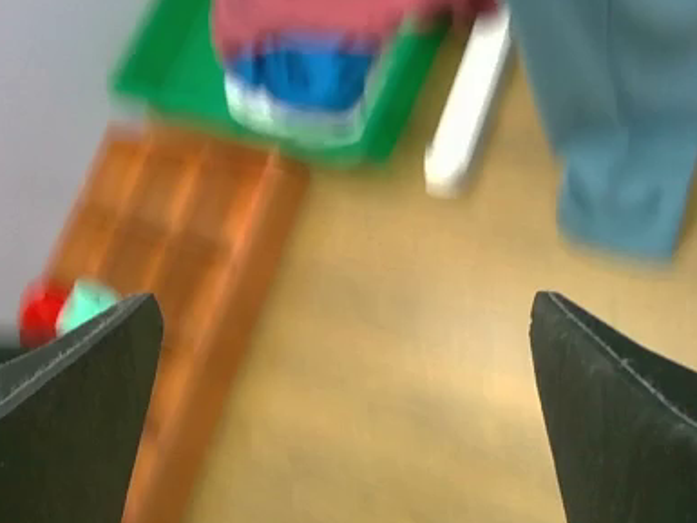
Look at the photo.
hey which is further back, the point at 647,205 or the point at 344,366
the point at 344,366
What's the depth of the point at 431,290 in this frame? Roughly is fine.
roughly 54 centimeters
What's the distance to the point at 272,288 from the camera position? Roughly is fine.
roughly 63 centimeters
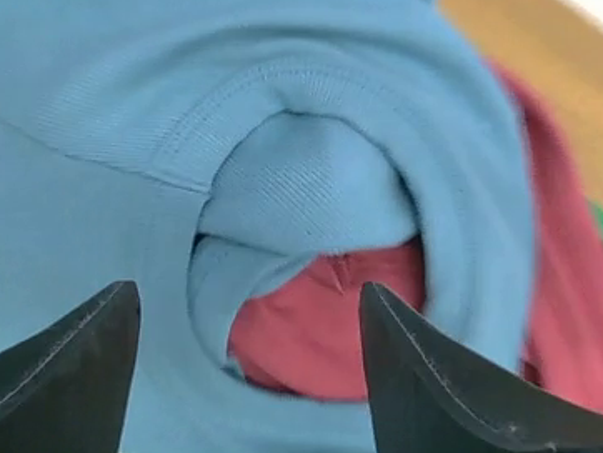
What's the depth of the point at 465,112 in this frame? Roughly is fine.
roughly 23 centimeters
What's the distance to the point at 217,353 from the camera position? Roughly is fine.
roughly 22 centimeters
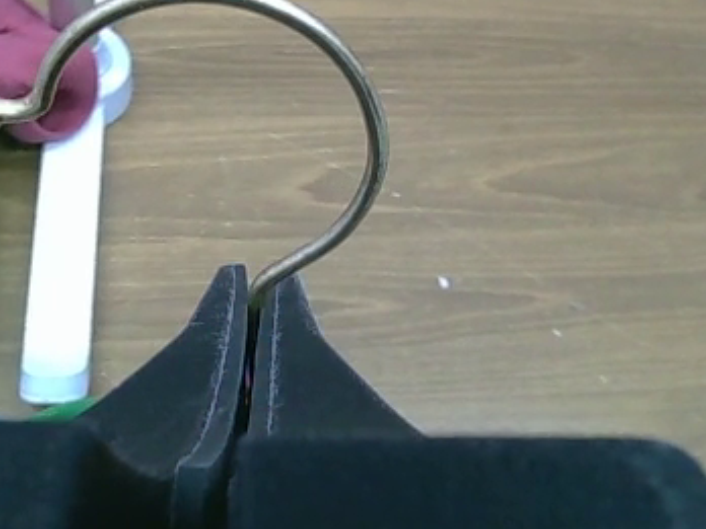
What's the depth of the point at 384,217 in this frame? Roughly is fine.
roughly 45 centimeters
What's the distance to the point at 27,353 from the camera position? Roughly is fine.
roughly 35 centimeters
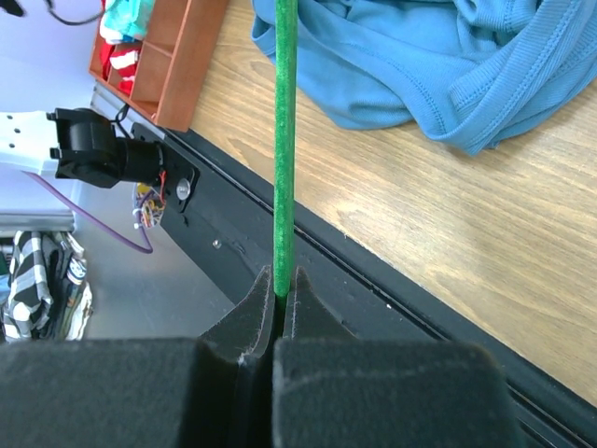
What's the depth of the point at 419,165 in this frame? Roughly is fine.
roughly 31 centimeters
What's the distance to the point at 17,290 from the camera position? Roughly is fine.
roughly 65 centimeters
